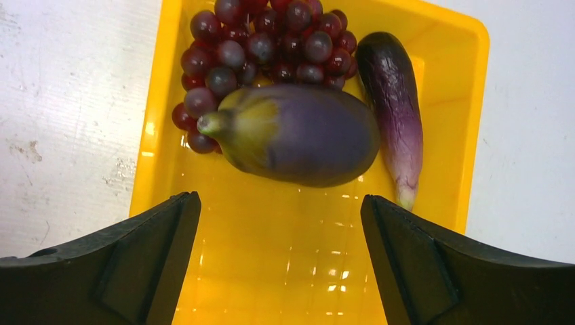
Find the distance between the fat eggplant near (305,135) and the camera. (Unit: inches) Approx. 6.1 inches
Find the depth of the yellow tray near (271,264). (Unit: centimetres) Approx. 25.7 centimetres
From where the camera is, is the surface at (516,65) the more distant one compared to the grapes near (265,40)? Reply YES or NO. YES
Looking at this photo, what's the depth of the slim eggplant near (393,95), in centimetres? Approx. 24.0 centimetres
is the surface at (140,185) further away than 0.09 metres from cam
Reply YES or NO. YES
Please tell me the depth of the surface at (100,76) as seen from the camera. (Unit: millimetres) Approx. 224 millimetres
